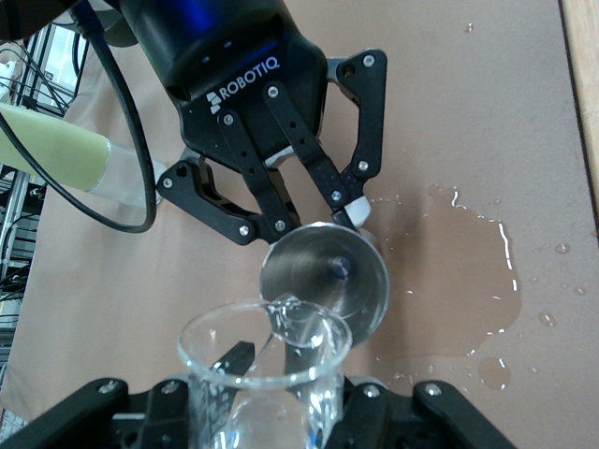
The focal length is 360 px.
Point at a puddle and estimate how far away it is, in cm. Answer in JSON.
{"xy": [452, 271], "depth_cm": 24.2}
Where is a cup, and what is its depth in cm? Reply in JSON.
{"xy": [263, 360], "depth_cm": 14.2}
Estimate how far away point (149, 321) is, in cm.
43.8
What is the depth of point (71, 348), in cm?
54.5
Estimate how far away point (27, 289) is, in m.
0.71
